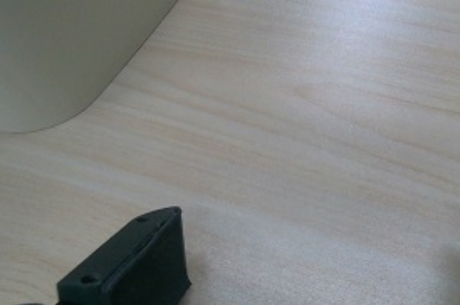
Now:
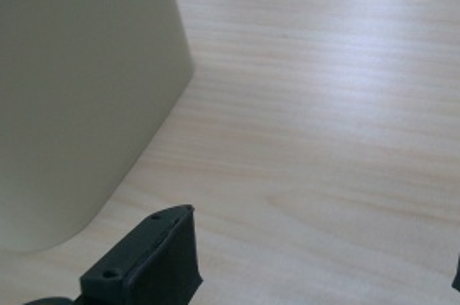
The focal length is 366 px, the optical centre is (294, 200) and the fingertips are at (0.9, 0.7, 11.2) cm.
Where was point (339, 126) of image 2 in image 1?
[368, 21]
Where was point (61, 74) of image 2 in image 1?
out of view
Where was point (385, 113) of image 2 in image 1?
[420, 11]
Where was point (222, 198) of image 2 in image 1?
[243, 87]
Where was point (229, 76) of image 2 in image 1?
out of view
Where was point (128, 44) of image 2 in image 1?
out of view
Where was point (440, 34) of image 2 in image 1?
out of view
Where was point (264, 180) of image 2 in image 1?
[289, 71]
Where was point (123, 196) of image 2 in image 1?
[128, 81]
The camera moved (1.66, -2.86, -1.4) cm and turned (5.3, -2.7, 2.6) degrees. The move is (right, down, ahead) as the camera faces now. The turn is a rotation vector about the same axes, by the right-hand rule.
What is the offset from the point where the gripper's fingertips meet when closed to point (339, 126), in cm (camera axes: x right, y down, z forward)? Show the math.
Same point in image 1: (368, 21)
Lens distortion: small
Without the rotation = (368, 21) rotated by (-5.3, 2.7, -2.6) degrees = (376, 56)
Shift in y = 56 - 126 = -70 px
Pixels from centre = 56 - 200 = -144 px
Depth = (focal length * move down - pixels from centre * move ahead) / shift = (366 * (-2.86) - (-144) * (-1.4)) / (-70) = (-1046.76 - 201.6) / (-70) = -1248.36 / (-70) = 17.8 cm
Right of the camera = (x - centre x) * depth / focal length = (339 - 294) * 17.8 / 366 = 2.2 cm
Down from the camera = (y - centre y) * depth / focal length = (126 - 200) * 17.8 / 366 = -3.6 cm
Offset = (right, down, depth) - fingertips = (2.2, -3.6, 17.8) - (0.9, 0.7, 11.2) = (1.3, -4.3, 6.6) cm
Between the fingers? no
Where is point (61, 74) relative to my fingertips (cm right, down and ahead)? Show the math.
Same point in image 1: out of view, so can't triangulate
Depth: about 12.5 cm
Right of the camera: about -8.1 cm
Down from the camera: about -4.4 cm
Offset = (right, down, depth) - fingertips = (-8.1, -4.4, 12.5) - (0.9, 0.7, 11.2) = (-9.0, -5.1, 1.3) cm
Between the fingers? no
